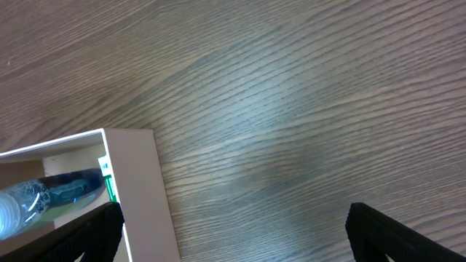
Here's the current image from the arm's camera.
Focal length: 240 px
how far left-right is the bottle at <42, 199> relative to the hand Left by 20.0 cm.
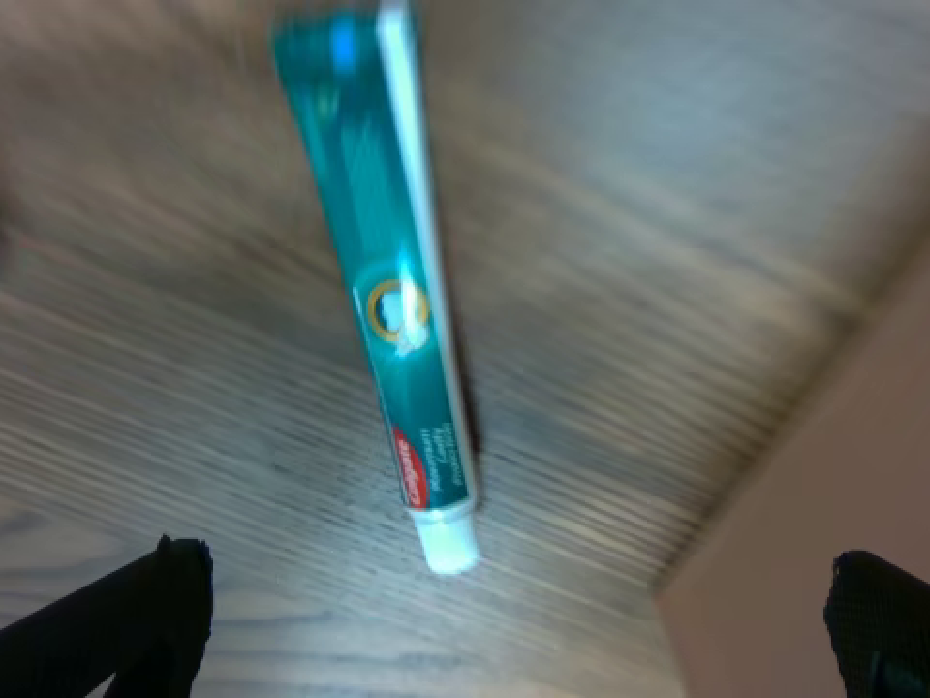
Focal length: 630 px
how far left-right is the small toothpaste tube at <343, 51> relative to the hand Left by 3.9 cm.
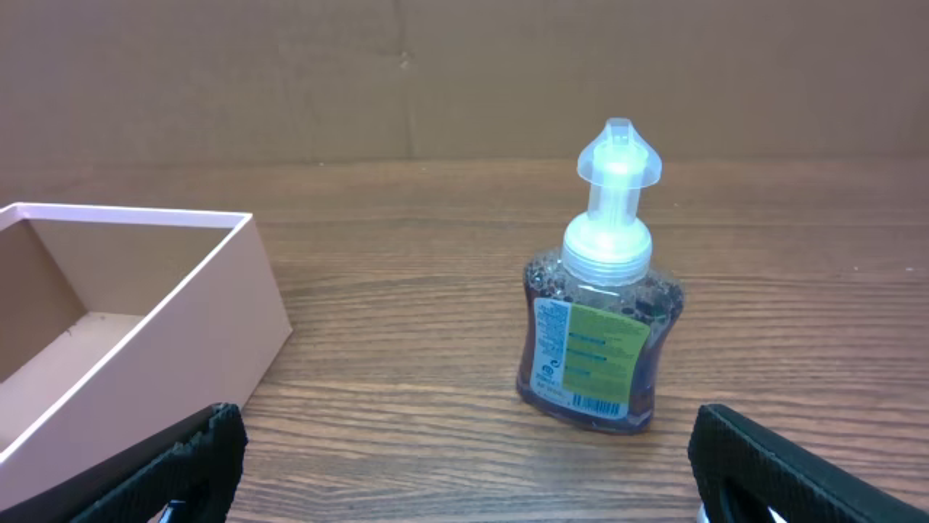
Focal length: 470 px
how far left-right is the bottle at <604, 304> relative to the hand Right by 6.9 cm.
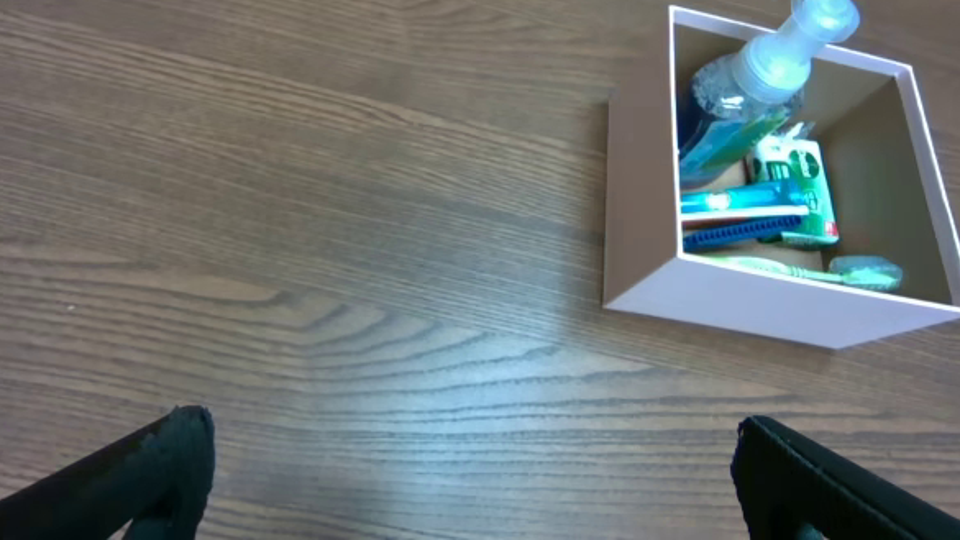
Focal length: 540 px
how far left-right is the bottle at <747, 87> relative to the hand Right by 16.6 cm.
